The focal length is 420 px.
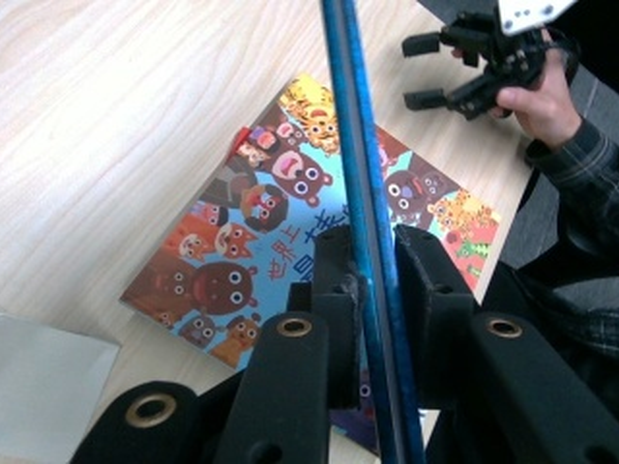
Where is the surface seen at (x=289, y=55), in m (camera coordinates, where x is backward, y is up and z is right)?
(-0.448, 0.188, -0.021)

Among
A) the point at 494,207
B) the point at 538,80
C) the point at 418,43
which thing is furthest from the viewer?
the point at 494,207

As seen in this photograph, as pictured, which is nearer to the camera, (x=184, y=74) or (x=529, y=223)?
(x=184, y=74)

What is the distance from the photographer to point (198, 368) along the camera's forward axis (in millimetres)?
343

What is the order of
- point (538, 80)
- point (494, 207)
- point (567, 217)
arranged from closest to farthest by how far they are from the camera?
point (538, 80)
point (494, 207)
point (567, 217)

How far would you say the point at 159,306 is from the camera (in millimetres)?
316

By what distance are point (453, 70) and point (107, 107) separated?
1.284 feet

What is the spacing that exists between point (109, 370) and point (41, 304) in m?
0.070

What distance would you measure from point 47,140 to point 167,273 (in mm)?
155

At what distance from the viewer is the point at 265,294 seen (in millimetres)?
340

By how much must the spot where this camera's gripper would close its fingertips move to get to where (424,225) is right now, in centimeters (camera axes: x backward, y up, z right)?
(-28.8, 1.4, 9.5)

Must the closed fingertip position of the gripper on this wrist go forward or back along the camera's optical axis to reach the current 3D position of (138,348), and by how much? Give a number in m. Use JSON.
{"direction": "forward", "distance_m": 0.222}

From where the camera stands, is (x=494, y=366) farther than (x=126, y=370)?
No

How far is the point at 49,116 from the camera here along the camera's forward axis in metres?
0.362

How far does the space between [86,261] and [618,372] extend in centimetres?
53.8

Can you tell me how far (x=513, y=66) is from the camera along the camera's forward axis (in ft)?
1.255

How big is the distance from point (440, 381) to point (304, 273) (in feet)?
0.909

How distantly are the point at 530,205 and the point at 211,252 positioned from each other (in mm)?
1324

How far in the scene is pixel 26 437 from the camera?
30.0cm

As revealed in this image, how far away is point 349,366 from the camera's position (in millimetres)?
79

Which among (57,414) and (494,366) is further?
(57,414)

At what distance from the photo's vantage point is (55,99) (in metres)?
0.367

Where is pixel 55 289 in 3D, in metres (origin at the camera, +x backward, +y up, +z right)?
(-0.330, -0.043, -0.192)

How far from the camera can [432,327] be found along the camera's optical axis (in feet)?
0.251

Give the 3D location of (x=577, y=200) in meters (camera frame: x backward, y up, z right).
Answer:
(-0.467, 0.037, 0.312)

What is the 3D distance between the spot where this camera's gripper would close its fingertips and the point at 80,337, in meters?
0.292

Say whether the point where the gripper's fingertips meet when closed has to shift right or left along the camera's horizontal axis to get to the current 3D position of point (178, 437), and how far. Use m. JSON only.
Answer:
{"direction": "left", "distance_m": 0.033}
